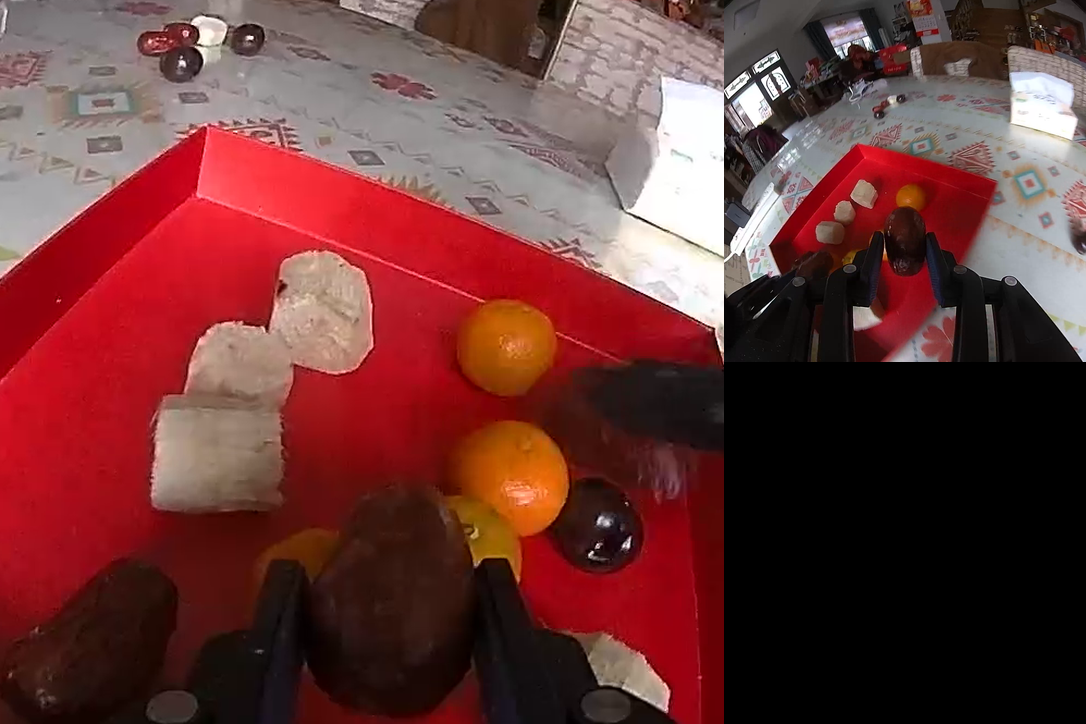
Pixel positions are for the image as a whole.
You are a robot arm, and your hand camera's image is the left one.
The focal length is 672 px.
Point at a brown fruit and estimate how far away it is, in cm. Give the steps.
Location: (392, 608)
Edges: (307, 601), (476, 601)
Size in the image = 476 - 307 = 169 px
Real size ≈ 2.7 cm
Depth = focal length × real size / size in the image = 672 × 2.7 / 169 = 10.7 cm
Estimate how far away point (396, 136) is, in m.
0.39
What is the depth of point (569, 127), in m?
0.54
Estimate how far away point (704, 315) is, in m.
0.35
